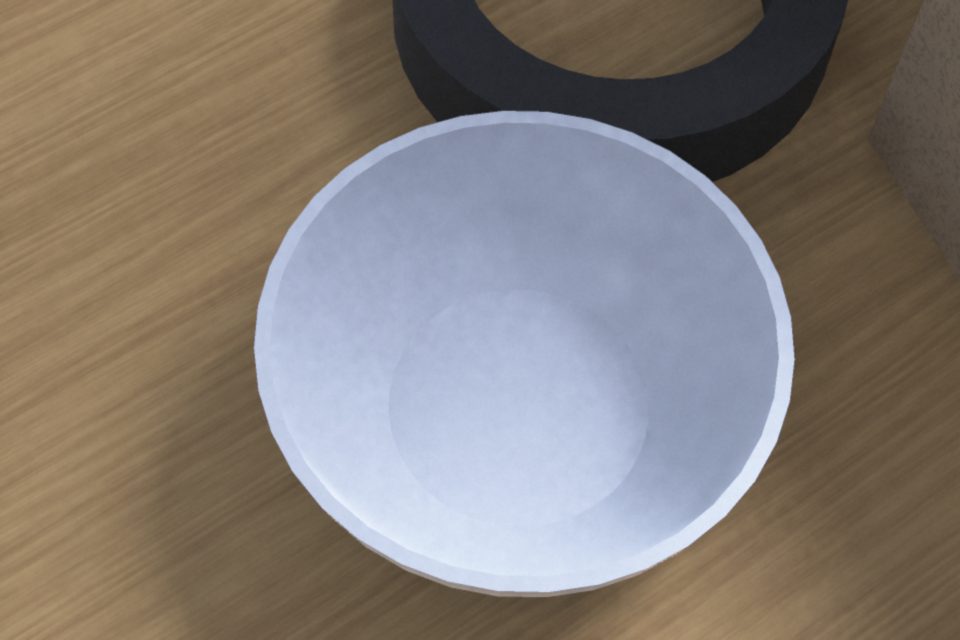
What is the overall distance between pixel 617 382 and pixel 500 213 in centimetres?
4.5

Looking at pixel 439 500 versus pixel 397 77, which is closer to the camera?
pixel 439 500

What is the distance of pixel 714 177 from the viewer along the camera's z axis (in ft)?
1.224

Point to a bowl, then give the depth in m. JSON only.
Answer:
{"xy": [524, 353], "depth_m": 0.349}

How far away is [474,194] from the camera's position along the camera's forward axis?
1.144 feet

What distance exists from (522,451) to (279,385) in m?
0.057

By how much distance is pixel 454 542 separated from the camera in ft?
1.053

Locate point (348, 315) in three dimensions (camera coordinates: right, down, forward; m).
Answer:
(-0.028, -0.001, 0.341)

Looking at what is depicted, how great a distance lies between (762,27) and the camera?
366mm

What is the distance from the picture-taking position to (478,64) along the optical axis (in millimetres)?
360

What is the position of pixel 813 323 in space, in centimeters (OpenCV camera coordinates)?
(7.5, 0.1, 35.8)

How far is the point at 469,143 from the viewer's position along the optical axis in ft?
1.115

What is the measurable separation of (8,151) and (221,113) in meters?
0.051

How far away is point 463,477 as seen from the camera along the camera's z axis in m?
0.335

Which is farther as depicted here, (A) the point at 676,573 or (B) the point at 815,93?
(B) the point at 815,93

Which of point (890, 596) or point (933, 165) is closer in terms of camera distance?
point (890, 596)

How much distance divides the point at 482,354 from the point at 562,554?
0.052 metres

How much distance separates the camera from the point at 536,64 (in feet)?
1.182
